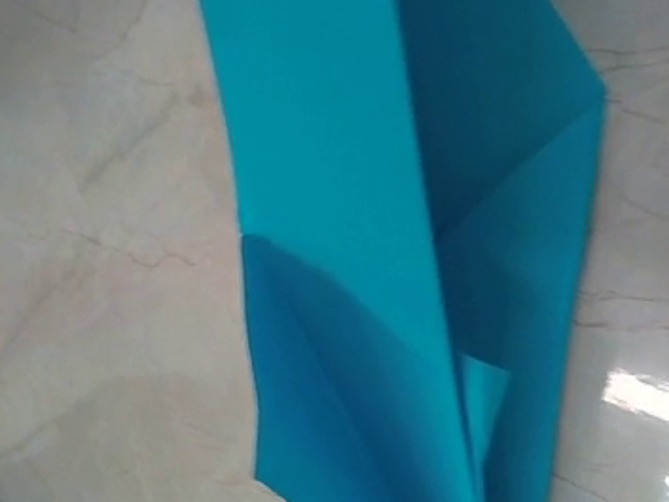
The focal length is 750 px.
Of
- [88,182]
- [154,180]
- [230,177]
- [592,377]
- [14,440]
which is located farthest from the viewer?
[14,440]

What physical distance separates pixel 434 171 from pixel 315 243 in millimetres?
33

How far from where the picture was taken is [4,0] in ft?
0.881

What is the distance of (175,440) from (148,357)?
1.13 inches

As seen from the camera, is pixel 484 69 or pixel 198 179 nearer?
pixel 484 69

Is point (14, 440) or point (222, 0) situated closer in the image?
point (222, 0)

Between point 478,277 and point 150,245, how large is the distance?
0.401ft

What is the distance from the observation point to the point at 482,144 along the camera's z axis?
0.144 meters

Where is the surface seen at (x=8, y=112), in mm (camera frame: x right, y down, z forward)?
(-117, -50, 284)

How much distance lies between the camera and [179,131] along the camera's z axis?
0.215 m

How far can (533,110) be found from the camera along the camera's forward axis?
135mm

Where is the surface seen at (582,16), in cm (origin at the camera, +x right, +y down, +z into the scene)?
(4.3, -4.1, 12.7)

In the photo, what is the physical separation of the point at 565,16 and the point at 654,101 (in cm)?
2.2

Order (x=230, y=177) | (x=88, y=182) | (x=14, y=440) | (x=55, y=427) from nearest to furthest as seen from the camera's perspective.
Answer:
(x=230, y=177) < (x=88, y=182) < (x=55, y=427) < (x=14, y=440)

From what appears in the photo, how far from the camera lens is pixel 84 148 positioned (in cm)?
25.2

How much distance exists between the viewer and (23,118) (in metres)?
0.277

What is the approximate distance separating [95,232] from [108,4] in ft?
0.242

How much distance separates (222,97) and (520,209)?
0.082 meters

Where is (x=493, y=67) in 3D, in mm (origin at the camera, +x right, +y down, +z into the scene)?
(30, -35, 139)

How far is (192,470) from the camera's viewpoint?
0.810 feet

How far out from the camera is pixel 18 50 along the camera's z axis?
0.881ft

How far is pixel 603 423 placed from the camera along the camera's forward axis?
139 millimetres

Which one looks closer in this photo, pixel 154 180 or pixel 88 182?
pixel 154 180
